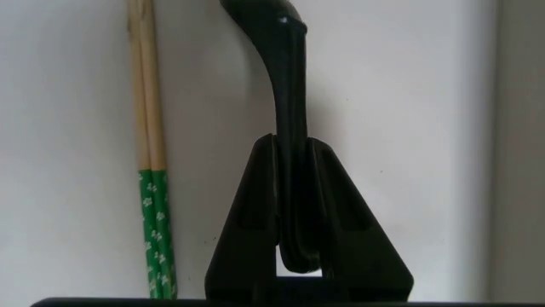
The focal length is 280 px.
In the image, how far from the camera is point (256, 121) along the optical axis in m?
0.17

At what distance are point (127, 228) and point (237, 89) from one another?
10.7 cm

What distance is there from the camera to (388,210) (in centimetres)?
18.8

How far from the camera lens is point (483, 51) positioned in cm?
18.3

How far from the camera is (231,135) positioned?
174 mm

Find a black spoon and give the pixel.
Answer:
(284, 101)

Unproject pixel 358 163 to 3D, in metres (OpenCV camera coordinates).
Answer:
(0.057, 0.007, 0.183)

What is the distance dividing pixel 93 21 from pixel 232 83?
88 millimetres

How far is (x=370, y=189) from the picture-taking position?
7.29 inches

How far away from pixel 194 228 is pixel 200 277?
1.17 inches

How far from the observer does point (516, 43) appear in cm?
16.9

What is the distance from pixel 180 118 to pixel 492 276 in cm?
22.6

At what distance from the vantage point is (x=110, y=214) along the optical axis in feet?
0.55

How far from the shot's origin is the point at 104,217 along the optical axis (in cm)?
16.6

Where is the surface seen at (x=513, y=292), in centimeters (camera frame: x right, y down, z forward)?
(14.7, 8.5, 16.8)
